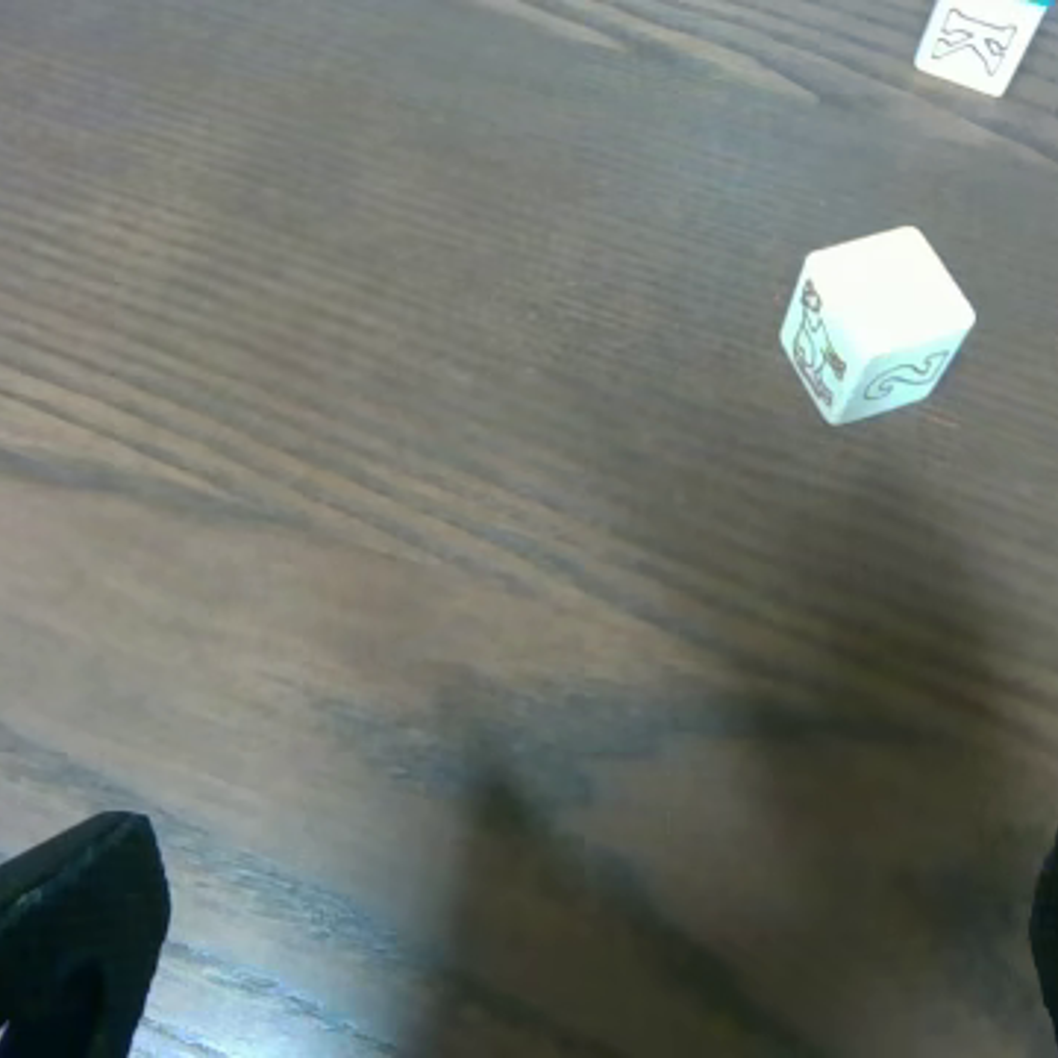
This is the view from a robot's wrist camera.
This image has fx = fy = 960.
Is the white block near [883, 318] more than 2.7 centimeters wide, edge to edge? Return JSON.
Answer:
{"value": true}
